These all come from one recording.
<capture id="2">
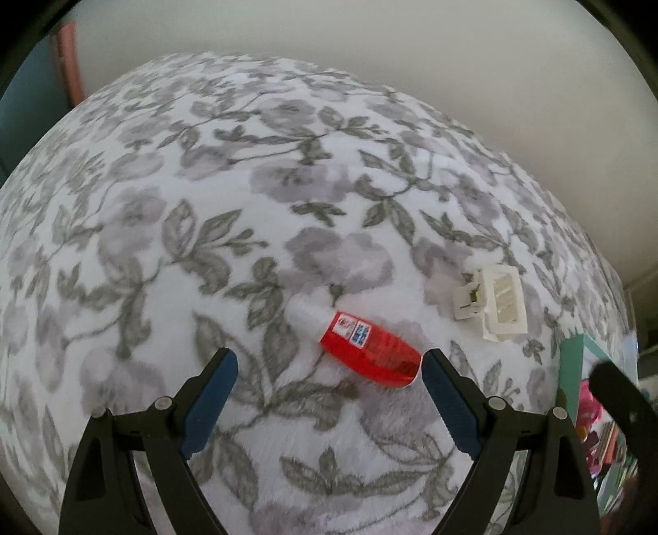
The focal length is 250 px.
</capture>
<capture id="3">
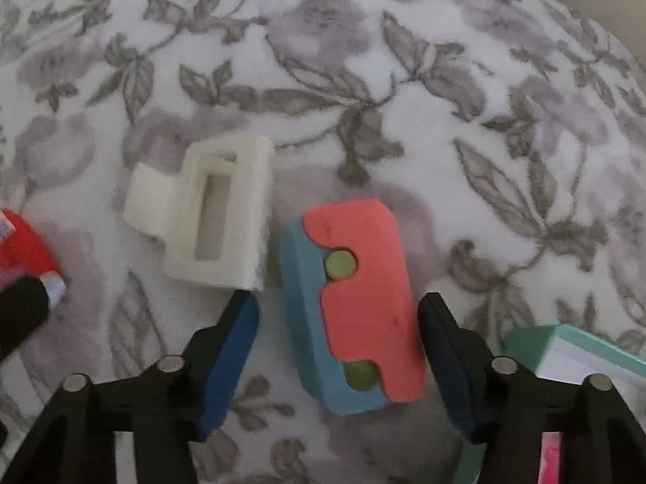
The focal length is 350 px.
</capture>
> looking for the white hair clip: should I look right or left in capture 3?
left
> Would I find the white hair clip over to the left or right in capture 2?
right
